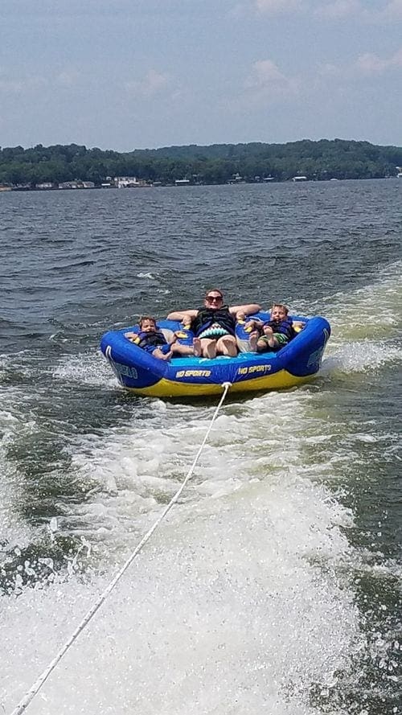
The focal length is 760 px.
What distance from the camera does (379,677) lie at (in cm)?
357

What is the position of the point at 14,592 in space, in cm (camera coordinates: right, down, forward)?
(-105, 131, 423)

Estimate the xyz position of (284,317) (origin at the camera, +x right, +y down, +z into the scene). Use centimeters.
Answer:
(90, -44, 820)

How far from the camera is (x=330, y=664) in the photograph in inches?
143

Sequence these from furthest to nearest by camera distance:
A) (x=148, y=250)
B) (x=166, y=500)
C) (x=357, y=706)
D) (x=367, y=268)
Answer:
1. (x=148, y=250)
2. (x=367, y=268)
3. (x=166, y=500)
4. (x=357, y=706)

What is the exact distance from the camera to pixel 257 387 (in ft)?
24.8

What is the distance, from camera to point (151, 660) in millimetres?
3637

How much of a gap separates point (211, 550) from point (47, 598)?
1017 mm

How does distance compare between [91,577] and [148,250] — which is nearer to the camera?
[91,577]

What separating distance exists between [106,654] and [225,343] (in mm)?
4362

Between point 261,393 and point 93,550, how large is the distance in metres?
3.42

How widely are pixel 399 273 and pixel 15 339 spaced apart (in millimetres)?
8223

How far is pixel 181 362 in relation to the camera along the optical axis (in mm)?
7410

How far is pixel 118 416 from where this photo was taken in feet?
23.6

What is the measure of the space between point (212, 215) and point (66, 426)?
3341 centimetres

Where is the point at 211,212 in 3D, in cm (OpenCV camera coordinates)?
(60, -799, 4175)

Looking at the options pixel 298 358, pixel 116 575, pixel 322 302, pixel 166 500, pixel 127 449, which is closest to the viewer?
pixel 116 575

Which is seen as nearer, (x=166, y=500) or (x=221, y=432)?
(x=166, y=500)

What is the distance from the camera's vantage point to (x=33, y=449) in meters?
6.31

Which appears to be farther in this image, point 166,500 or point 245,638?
point 166,500

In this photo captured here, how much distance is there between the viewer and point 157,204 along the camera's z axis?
2199 inches

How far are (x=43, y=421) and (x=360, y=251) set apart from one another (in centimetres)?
1452

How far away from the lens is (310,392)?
768 cm
